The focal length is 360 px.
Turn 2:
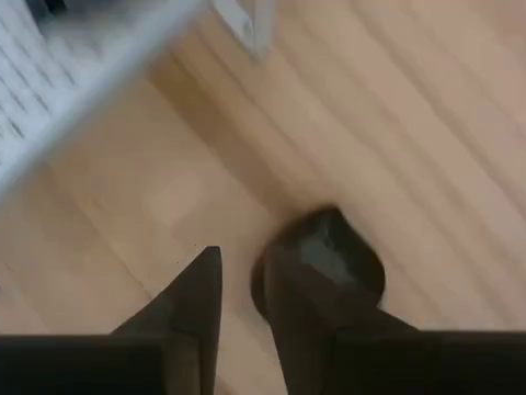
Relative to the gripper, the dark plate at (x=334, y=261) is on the right.
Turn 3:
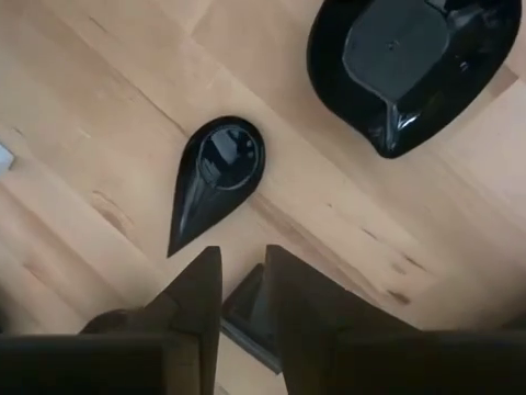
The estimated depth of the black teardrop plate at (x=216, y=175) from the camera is twenty-two centimetres.
